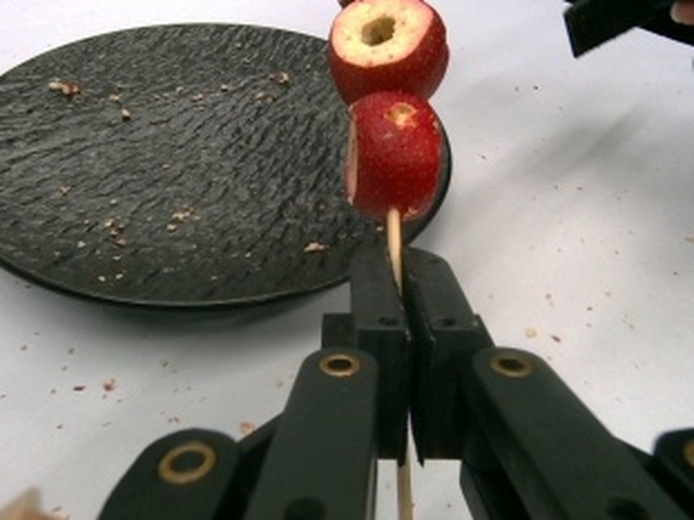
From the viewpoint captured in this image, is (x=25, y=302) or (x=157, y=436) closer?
(x=157, y=436)

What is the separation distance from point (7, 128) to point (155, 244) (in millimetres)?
92

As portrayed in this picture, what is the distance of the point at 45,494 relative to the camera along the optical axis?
12.6 centimetres

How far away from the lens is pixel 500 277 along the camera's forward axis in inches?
7.85

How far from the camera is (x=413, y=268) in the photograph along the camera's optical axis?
0.312 feet

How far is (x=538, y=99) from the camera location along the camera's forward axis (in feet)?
1.025

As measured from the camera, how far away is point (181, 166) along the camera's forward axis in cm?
21.1

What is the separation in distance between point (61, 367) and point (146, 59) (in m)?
0.177

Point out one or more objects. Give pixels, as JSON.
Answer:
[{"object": "skewer", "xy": [393, 233]}]

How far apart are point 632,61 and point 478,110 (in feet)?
0.556

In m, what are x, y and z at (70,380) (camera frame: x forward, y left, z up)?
(0.148, 0.086, -0.037)

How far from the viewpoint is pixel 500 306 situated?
0.189 m

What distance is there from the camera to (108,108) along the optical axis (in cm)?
23.0

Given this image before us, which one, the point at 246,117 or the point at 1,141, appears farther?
the point at 246,117

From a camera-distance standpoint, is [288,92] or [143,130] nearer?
[143,130]

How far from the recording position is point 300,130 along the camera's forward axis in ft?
0.783

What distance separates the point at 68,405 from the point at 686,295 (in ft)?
0.775

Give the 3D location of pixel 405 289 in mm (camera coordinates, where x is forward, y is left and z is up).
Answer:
(94, -11, -6)
